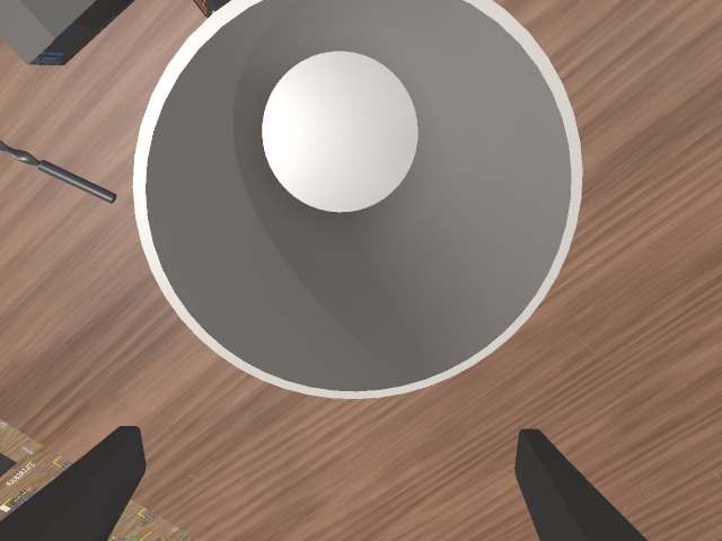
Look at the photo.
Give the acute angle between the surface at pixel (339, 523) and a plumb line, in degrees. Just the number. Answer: 90
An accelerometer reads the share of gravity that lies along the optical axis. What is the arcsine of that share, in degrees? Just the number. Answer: 66
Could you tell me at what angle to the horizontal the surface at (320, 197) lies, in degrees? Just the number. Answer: 0
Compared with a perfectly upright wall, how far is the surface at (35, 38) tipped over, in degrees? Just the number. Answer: 90
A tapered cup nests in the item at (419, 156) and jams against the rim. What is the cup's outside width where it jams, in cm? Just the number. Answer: 8.3
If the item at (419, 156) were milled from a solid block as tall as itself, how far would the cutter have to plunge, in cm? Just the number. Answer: 12.2
